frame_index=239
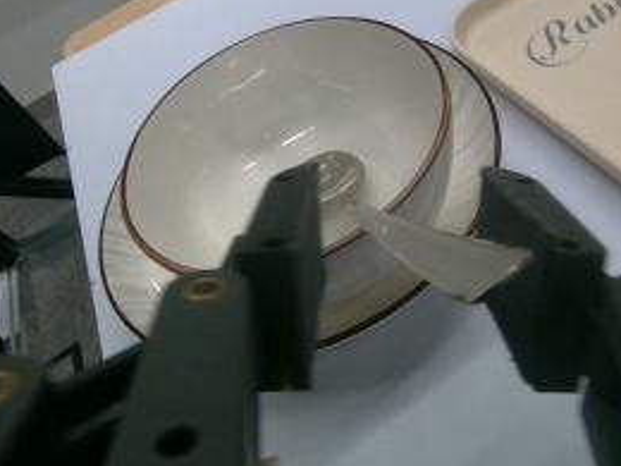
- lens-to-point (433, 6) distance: 314 mm
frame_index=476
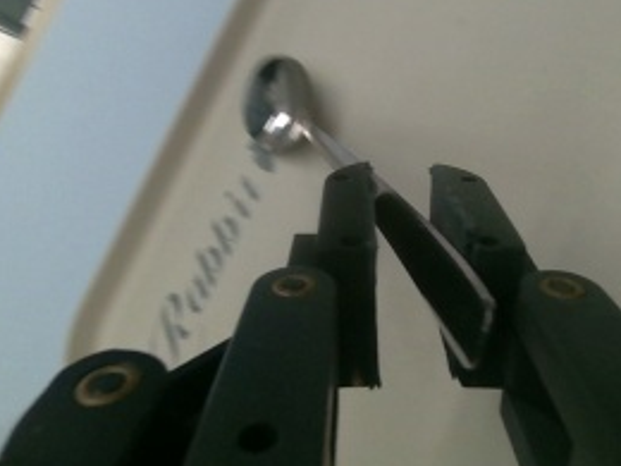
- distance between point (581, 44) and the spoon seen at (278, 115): 105 mm
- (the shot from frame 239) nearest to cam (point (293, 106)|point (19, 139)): point (293, 106)
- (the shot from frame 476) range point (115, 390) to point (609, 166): 127 mm
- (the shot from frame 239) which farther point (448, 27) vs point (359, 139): point (448, 27)
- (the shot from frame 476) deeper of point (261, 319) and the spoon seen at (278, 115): the spoon seen at (278, 115)
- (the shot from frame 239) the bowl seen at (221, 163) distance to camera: 221 mm
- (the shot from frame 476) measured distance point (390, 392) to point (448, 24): 124 mm
